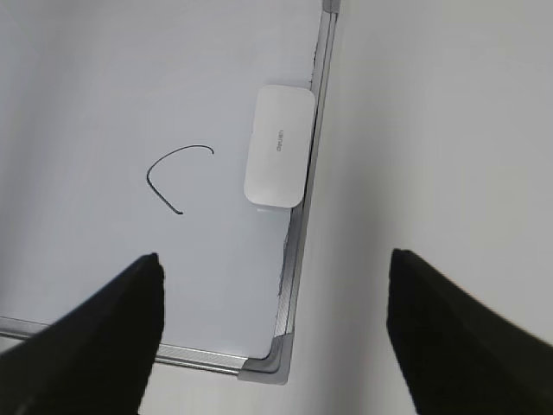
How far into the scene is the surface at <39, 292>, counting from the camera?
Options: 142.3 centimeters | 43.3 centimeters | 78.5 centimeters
43.3 centimeters
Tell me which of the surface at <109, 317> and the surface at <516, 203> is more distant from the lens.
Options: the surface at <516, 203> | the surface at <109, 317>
the surface at <516, 203>
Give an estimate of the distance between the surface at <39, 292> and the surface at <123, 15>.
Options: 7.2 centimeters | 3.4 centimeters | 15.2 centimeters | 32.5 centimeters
32.5 centimeters
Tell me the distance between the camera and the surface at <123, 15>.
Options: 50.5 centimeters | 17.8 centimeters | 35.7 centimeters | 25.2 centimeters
50.5 centimeters
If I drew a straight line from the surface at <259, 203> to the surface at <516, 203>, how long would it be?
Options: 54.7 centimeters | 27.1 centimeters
27.1 centimeters
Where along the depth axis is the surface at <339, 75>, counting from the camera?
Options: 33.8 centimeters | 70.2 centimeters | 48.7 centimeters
48.7 centimeters
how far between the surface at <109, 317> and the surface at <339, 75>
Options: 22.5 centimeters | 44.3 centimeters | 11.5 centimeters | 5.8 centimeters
44.3 centimeters
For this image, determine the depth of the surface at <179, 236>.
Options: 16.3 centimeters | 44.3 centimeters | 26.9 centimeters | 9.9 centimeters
44.3 centimeters
